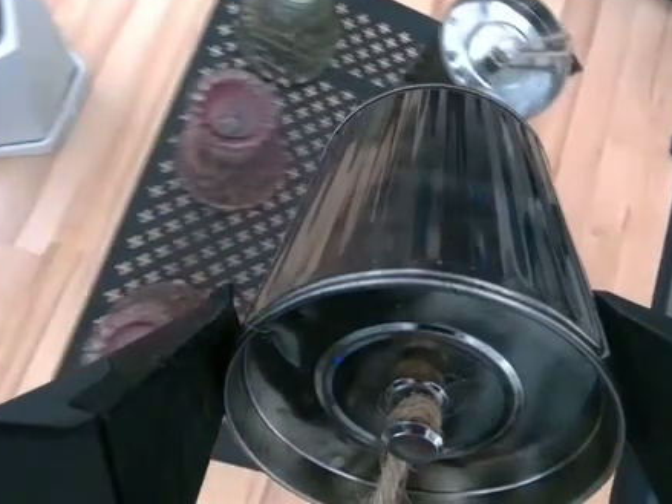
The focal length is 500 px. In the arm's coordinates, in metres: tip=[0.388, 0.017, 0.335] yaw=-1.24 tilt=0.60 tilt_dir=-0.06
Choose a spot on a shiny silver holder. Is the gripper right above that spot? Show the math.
Shiny silver holder: at (423, 261)
Where the gripper would land: (418, 319)
Gap right in the picture ≈ -0.011 m
Gap up in the picture ≈ 0.008 m
Picture right, in the arm's axes = (cos(yaw), sin(yaw)) = (cos(-1.24), sin(-1.24)) = (0.325, -0.946)
Picture up, in the arm's axes = (-sin(yaw), cos(yaw)) = (0.946, 0.325)
Move = gap right × picture right + gap up × picture up = -0.011 × (0.325, -0.946) + 0.008 × (0.946, 0.325) = (0.004, 0.013) m
Target = tip + move = (0.388, 0.017) + (0.004, 0.013) = (0.392, 0.030) m
Distance to move = √(0.004² + 0.013²) = 0.014 m
Lined up (within 0.02 m)? 0.014 < 0.02, so yes
